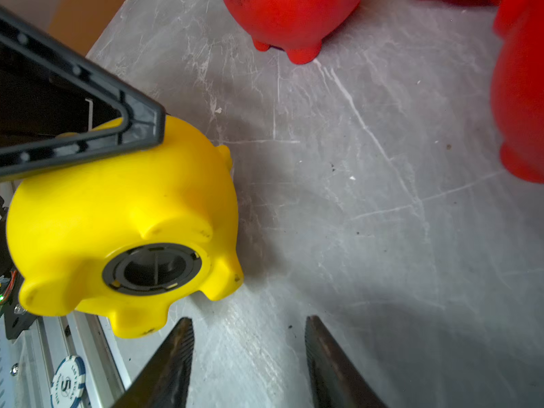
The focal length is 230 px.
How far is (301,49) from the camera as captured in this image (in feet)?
0.584

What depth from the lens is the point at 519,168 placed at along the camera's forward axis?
4.65 inches

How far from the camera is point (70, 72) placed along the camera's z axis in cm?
7.3

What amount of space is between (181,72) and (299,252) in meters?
0.239

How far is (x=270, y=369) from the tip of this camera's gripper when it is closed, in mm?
53

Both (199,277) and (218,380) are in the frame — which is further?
(218,380)

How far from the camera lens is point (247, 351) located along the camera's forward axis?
0.139 metres

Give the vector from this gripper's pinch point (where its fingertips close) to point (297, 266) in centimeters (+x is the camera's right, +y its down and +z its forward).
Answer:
(2.4, -1.3, 4.8)

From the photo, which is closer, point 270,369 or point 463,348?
point 463,348

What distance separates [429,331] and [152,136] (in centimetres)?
14.7

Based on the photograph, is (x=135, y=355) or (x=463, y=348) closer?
(x=463, y=348)

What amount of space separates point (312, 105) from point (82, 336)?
0.273 m

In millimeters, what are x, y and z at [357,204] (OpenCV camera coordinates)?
(50, 0, 143)

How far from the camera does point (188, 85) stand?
0.796 ft

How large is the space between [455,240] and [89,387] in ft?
0.887

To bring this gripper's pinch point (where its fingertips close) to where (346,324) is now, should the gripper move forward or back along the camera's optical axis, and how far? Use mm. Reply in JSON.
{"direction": "forward", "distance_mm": 31}

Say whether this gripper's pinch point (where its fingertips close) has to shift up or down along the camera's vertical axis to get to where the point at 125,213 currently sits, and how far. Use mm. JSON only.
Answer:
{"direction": "up", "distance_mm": 45}

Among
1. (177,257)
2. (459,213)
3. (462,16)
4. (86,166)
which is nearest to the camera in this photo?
(86,166)

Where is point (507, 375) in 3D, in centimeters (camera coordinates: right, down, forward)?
(9.3, 6.4, 10.3)

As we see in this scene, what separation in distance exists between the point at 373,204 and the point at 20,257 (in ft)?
0.553

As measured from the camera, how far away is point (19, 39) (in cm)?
6.4

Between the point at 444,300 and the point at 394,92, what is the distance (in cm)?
11.6

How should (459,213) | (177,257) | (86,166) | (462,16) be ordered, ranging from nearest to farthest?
(86,166), (177,257), (459,213), (462,16)

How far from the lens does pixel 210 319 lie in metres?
0.153

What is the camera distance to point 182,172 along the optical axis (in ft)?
0.311

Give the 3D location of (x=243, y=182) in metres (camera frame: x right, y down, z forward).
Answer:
(-0.023, -0.016, 0.177)

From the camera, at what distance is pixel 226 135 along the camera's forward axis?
0.199 meters
